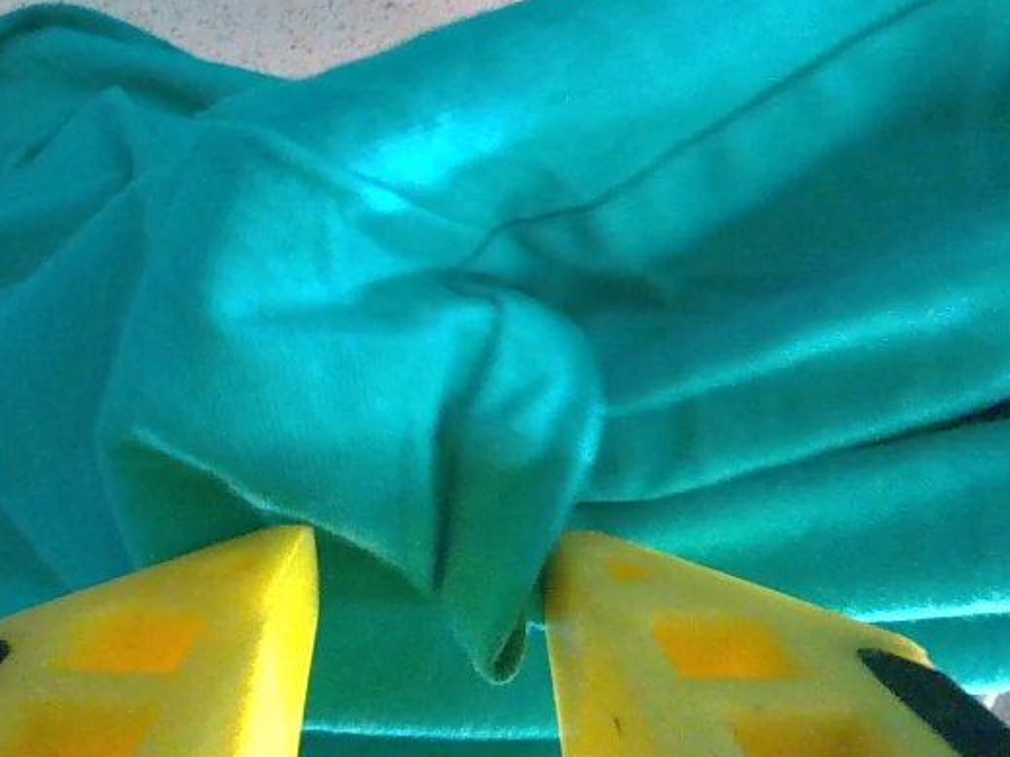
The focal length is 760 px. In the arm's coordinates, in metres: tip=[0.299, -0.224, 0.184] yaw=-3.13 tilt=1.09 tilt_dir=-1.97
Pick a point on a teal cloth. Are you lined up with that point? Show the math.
Teal cloth: pixel (647, 259)
Where the gripper would land if lowered vertically: (416, 569)
Gap right in the image ≈ 0.047 m
Gap up in the image ≈ 0.057 m
Image right, in the arm's axes = (cos(yaw), sin(yaw)) = (cos(-3.13), sin(-3.13)) = (-1.000, -0.012)
Image up, in the arm's axes = (-sin(yaw), cos(yaw)) = (0.012, -1.000)
Move = gap right × image right + gap up × image up = 0.047 × (-1.000, -0.012) + 0.057 × (0.012, -1.000) = (-0.046, -0.058) m
New position = tip + move = (0.299, -0.224) + (-0.046, -0.058) = (0.253, -0.282) m
Distance to move = √((-0.046)² + (-0.058)²) = 0.074 m
Lined up (within 0.02 m)? 0.074 ≥ 0.02, so no
